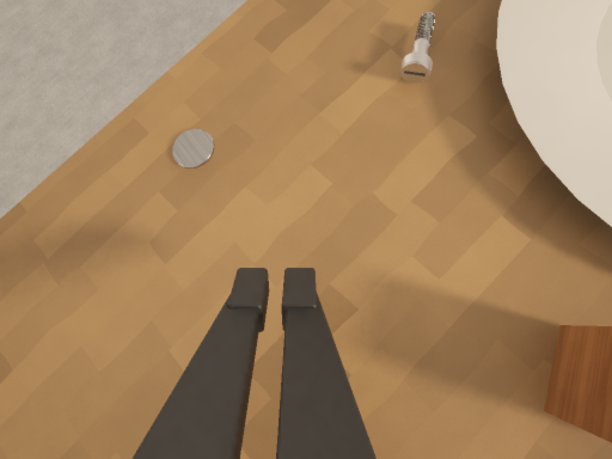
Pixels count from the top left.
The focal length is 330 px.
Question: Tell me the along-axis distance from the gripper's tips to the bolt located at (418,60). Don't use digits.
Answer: four inches

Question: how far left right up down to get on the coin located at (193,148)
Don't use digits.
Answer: left by two inches, up by one inch

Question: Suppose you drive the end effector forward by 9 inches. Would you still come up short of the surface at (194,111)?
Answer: no

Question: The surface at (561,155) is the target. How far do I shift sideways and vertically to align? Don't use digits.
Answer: right by five inches, up by one inch

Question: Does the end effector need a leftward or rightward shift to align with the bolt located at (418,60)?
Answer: right

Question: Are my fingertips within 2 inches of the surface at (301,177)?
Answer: no

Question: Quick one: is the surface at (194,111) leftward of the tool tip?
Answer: yes

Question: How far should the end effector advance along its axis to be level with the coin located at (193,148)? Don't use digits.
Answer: three inches

